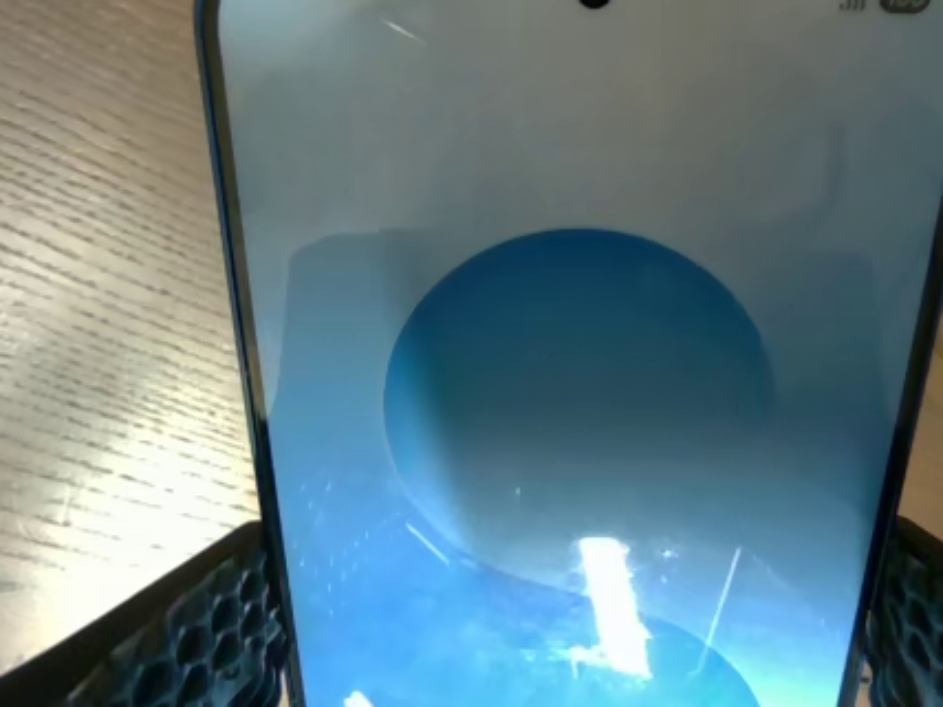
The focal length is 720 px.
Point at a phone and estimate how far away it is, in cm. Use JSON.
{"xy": [591, 144], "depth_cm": 7.1}
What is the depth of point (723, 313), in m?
0.08
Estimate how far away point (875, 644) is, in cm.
8.1
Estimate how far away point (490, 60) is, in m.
0.07
